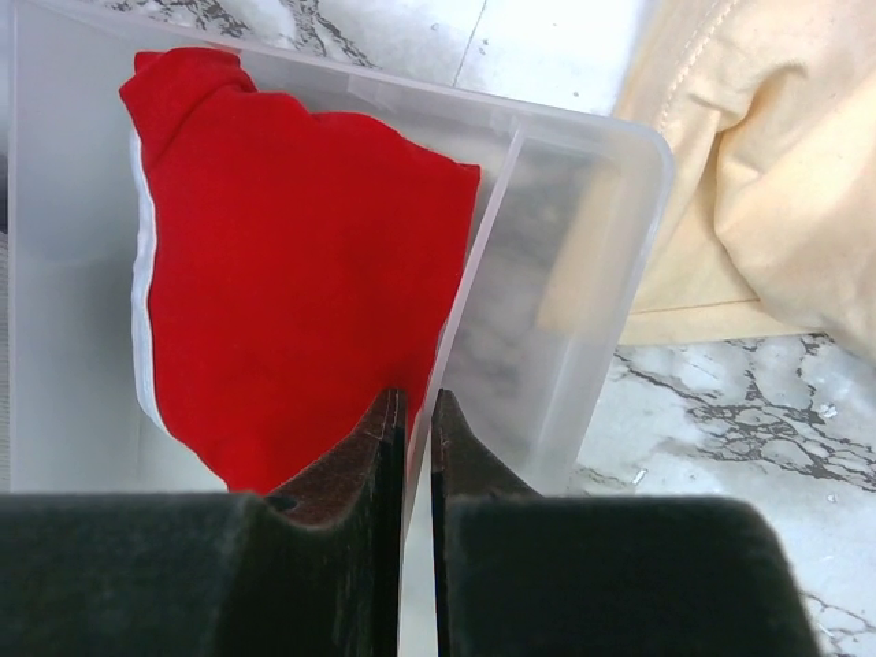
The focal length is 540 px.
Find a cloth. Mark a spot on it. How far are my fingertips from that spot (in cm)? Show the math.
Where the fingertips would meet: pixel (421, 402), depth ≈ 14.9 cm
Cloth: pixel (303, 240), depth ≈ 13.8 cm
Forward = object depth - fingertip depth = 13.8 - 14.9 = -1.1 cm
Right of the fingertips ≈ -3.0 cm
Down from the fingertips ≈ -4.3 cm
Distance = √(forward² + right² + down²) = √((-1.1)² + (-3.0)² + (-4.3)²) = 5.4 cm
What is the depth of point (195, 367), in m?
0.143
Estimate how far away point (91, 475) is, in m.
0.196
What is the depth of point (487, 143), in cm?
16.0
